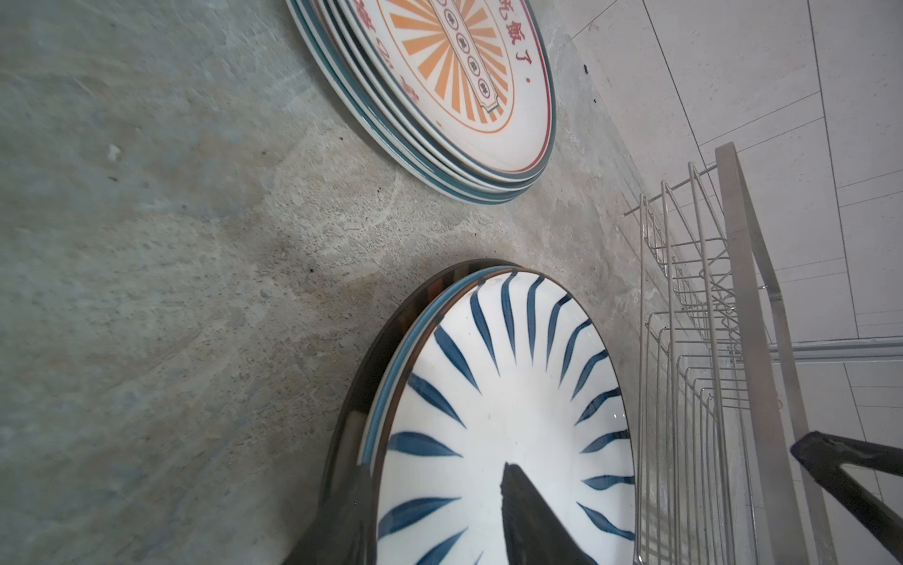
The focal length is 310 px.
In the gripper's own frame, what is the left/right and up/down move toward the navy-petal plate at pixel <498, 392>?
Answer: 3.5 cm to the right, then 3.0 cm down
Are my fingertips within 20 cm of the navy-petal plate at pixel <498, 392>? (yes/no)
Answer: yes
